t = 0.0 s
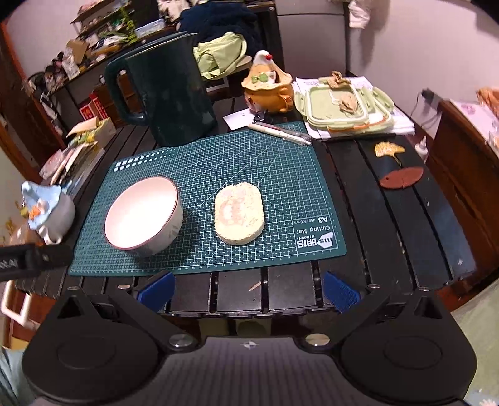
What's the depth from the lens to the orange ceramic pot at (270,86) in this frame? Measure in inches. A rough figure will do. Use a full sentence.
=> Along the camera's viewing axis, the orange ceramic pot at (270,86) is 16 in out.
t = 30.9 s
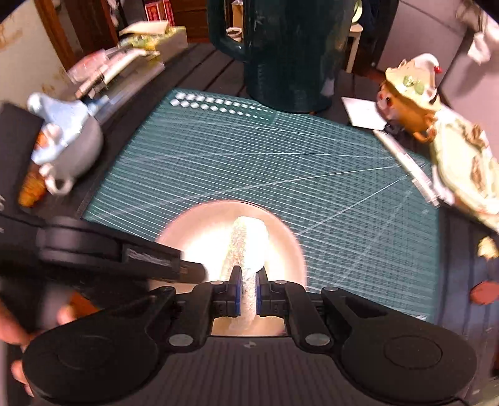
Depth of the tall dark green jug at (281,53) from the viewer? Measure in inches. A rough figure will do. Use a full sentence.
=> The distance from the camera to the tall dark green jug at (281,53) comes out to 9 in.
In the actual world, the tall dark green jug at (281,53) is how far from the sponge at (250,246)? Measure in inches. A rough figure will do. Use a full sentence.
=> As the crow flies, the tall dark green jug at (281,53) to the sponge at (250,246) is 10 in.
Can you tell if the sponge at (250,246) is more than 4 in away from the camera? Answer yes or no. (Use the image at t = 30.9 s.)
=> yes
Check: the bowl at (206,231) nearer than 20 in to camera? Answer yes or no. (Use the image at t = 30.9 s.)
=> yes
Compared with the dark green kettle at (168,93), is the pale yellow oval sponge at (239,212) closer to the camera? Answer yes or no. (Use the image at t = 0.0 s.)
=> yes
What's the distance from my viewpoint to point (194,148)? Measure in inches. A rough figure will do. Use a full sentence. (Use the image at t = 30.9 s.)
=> The depth of point (194,148) is 11 in.
